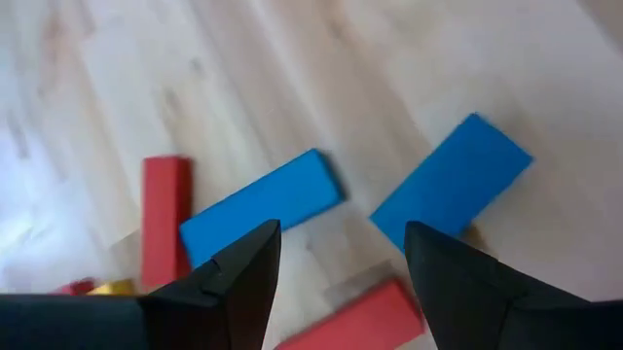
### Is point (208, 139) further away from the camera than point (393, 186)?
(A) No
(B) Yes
B

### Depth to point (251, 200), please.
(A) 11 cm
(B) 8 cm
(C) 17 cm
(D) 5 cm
C

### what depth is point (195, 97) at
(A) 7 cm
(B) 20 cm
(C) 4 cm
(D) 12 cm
B

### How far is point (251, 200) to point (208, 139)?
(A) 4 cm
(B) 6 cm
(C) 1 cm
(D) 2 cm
B

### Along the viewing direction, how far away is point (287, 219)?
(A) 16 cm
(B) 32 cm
A

